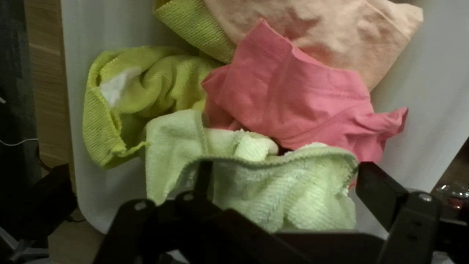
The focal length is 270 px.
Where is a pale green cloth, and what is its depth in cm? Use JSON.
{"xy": [285, 190], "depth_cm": 14.5}
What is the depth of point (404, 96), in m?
0.211
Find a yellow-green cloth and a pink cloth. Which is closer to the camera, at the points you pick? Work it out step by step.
Yellow-green cloth: pixel (147, 78), depth ≈ 22.1 cm
Pink cloth: pixel (280, 96), depth ≈ 17.5 cm
Compare the depths: 17.5 < 22.1
Closer to the camera: pink cloth
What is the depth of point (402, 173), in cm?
19.7
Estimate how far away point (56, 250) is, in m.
0.915
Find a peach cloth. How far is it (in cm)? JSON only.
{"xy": [354, 33], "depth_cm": 19.1}
